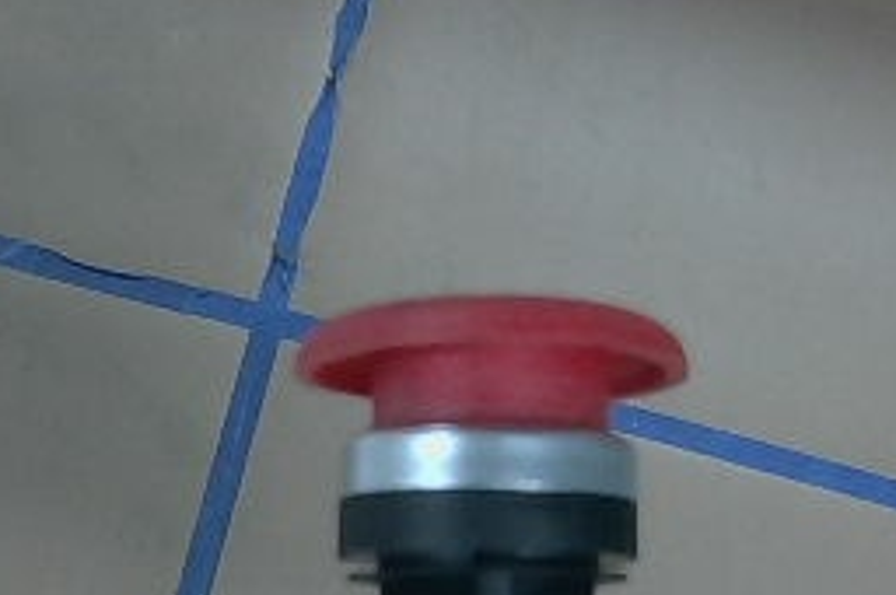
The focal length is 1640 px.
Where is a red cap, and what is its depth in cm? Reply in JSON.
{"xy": [505, 362], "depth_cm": 15.4}
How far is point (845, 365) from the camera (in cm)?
52.1
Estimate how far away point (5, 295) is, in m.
0.493
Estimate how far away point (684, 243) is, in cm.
52.3
